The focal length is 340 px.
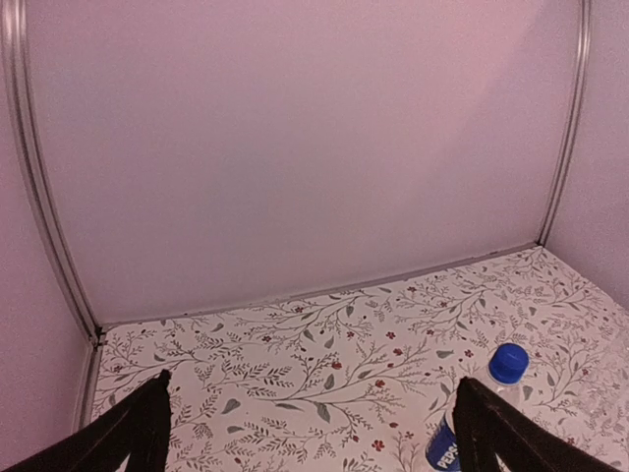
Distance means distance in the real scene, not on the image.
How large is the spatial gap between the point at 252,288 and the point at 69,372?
0.373 metres

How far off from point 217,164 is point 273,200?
0.369 feet

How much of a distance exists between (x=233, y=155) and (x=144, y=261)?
239mm

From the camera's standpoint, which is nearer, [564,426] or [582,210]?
[564,426]

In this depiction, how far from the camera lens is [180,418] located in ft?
1.301

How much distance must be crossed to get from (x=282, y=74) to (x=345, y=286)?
0.422 meters

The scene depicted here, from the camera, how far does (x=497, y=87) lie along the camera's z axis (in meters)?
0.588

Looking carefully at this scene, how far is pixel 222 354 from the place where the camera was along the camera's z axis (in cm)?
51.0

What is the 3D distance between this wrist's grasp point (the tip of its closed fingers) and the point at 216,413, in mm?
400

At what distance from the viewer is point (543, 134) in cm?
69.2

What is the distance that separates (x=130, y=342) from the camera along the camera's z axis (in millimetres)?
515

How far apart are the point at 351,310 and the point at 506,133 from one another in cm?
52.3

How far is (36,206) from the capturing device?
402 mm

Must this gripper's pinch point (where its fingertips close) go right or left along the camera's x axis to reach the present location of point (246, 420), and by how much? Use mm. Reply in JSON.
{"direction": "left", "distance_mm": 89}

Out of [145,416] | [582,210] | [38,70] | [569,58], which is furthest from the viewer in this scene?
[582,210]

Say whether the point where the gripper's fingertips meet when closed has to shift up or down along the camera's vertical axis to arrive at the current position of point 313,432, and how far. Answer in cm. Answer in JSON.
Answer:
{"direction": "down", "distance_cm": 21.5}

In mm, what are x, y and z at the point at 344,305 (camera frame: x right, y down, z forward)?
(64, 140, 627)

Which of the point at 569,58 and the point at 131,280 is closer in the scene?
the point at 131,280

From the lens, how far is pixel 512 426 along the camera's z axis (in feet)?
0.202

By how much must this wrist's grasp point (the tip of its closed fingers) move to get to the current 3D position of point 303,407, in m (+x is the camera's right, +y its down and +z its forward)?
(-0.011, 0.196, 0.335)

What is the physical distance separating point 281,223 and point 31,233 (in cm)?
42.2

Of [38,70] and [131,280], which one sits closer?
[38,70]

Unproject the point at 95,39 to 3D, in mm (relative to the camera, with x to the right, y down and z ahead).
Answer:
(-304, -271, 353)

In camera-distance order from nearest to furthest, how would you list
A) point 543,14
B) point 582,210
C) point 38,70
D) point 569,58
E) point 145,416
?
1. point 145,416
2. point 38,70
3. point 543,14
4. point 569,58
5. point 582,210

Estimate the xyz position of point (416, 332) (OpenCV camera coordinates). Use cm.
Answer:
(18.7, 18.0, 55.8)

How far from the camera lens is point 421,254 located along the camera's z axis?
2.381 ft

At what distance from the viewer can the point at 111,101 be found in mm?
404
